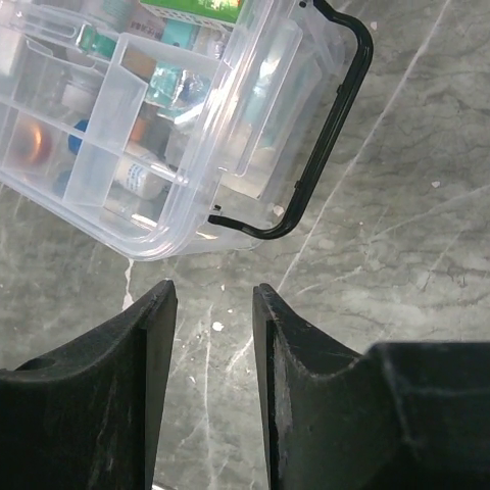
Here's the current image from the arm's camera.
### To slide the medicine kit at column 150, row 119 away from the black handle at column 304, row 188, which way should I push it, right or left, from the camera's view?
Left

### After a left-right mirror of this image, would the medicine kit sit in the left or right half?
Right

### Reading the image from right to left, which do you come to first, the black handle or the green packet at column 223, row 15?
The black handle

